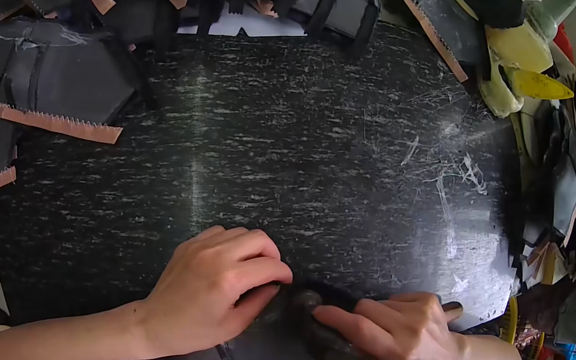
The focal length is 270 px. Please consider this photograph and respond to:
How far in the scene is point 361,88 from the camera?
0.903 ft

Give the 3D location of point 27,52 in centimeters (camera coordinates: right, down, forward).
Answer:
(-25.0, -14.1, 15.6)

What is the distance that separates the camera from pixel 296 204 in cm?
24.7

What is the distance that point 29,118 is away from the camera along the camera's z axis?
0.18m

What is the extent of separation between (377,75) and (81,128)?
31.8 centimetres

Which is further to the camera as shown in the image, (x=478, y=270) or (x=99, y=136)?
(x=478, y=270)

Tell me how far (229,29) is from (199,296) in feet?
0.84

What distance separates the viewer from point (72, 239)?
0.20 m

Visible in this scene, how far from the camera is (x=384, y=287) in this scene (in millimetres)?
255

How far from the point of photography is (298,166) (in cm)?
25.1

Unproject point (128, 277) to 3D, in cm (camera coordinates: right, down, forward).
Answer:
(-14.5, 9.0, 21.0)

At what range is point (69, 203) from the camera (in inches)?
8.08

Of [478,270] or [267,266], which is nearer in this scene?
[267,266]

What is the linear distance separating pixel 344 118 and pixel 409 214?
121 mm

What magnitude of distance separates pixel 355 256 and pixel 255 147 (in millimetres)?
140

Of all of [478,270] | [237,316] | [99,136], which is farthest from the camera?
[478,270]

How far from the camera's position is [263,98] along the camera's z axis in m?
0.25

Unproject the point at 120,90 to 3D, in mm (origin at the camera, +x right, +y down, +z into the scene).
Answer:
(-151, -88, 209)

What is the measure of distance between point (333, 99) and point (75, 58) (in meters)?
0.27

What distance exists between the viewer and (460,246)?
0.28m

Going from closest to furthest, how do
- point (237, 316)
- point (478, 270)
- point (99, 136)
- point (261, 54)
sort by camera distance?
point (237, 316), point (99, 136), point (261, 54), point (478, 270)

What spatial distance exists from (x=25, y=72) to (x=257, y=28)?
251mm

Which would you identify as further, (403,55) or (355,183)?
(403,55)
